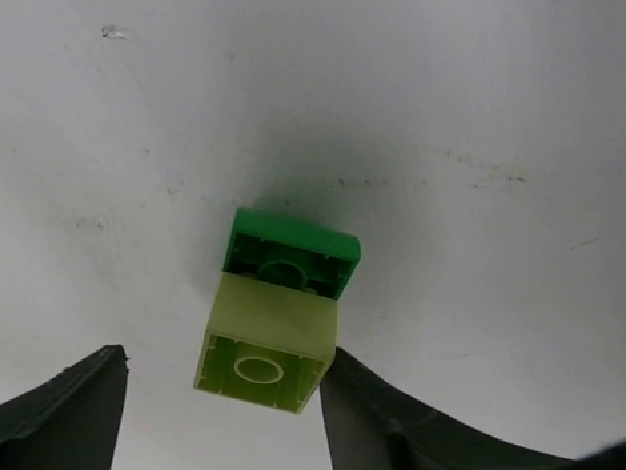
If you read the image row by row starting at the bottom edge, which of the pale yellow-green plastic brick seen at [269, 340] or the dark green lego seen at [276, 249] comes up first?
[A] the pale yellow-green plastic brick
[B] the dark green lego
[A] the pale yellow-green plastic brick
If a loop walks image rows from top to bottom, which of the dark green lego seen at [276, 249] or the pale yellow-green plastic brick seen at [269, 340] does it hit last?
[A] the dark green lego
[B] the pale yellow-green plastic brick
[B] the pale yellow-green plastic brick
